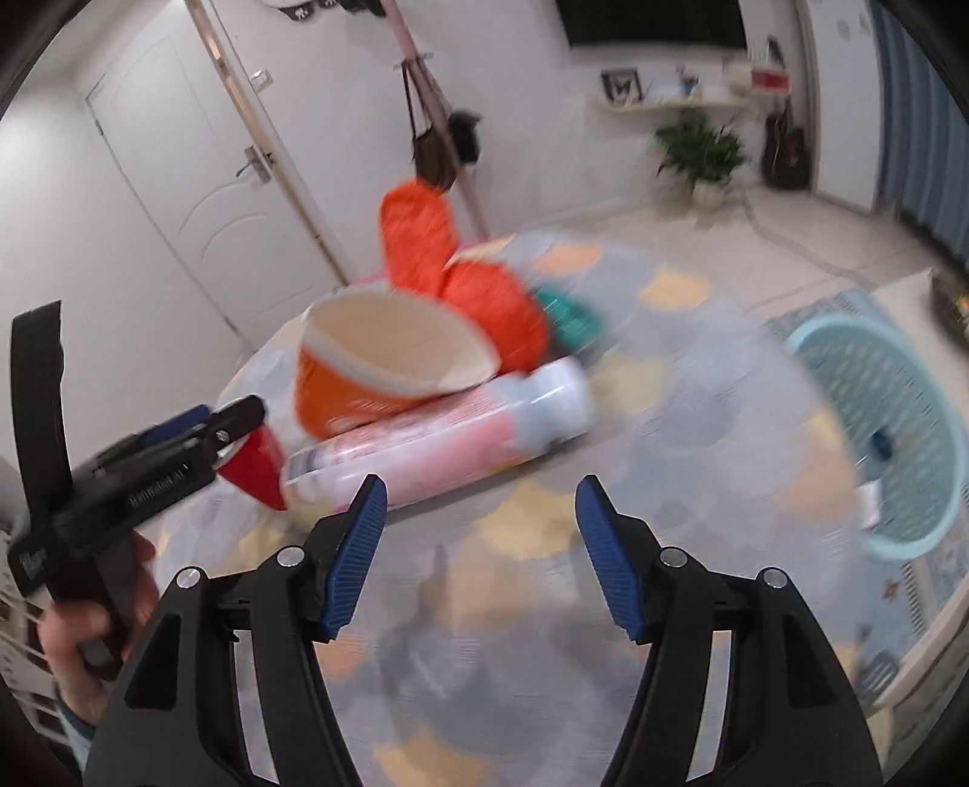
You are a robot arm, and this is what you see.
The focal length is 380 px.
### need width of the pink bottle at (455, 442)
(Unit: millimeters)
45 mm

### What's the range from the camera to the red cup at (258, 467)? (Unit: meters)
0.189 m

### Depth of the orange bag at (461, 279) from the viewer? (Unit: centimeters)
20.1 cm

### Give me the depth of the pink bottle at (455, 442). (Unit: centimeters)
17.6 cm

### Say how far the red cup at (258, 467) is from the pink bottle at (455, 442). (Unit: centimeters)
12.2 cm

